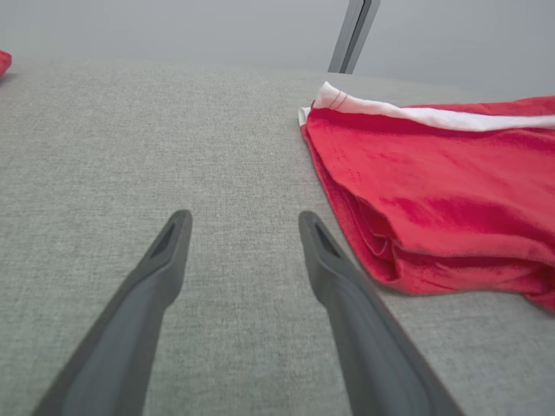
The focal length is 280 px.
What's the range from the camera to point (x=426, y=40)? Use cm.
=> approx. 61.1 cm
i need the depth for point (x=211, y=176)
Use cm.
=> approx. 16.5 cm
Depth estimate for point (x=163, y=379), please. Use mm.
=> approx. 98 mm
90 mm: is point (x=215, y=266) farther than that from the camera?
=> yes
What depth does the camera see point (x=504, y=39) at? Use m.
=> approx. 0.632 m
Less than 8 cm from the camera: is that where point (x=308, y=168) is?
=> no
